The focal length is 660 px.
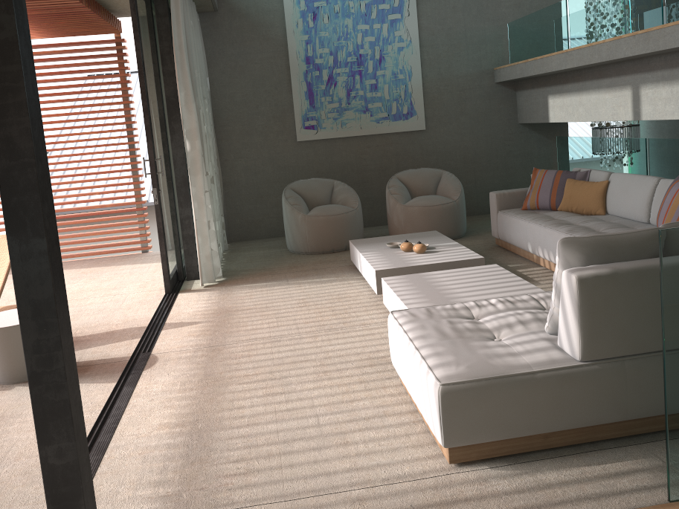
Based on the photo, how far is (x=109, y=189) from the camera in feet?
37.9

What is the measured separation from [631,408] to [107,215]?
10.2 meters

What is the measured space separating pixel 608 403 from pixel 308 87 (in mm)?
6425

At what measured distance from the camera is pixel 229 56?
26.8 ft

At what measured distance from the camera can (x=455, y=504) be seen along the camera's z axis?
2504 mm

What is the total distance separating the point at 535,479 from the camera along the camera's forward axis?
2613 mm

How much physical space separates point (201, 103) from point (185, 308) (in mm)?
2347

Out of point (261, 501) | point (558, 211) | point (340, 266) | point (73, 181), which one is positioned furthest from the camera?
point (73, 181)

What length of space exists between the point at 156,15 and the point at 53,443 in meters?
4.87

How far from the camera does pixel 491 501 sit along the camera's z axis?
2.50 metres

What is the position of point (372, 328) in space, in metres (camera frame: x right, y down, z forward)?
(0.23, 0.51, 4.61)

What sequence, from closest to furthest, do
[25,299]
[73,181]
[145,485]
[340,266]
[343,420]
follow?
[25,299] < [145,485] < [343,420] < [340,266] < [73,181]

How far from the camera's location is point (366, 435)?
3090mm

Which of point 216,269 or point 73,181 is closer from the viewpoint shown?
point 216,269

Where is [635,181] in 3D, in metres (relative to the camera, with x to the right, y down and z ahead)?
(2.50, -0.61, 5.49)

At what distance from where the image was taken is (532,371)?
8.83 ft

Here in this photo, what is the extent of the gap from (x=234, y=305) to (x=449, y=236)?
113 inches

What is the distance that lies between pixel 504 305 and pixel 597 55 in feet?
12.2

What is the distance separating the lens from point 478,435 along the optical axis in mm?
2696

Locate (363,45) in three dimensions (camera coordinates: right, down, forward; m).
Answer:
(0.31, -2.71, 8.33)

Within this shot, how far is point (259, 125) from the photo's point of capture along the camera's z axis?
838 centimetres

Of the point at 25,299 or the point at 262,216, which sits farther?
the point at 262,216

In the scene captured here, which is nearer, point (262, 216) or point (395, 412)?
point (395, 412)
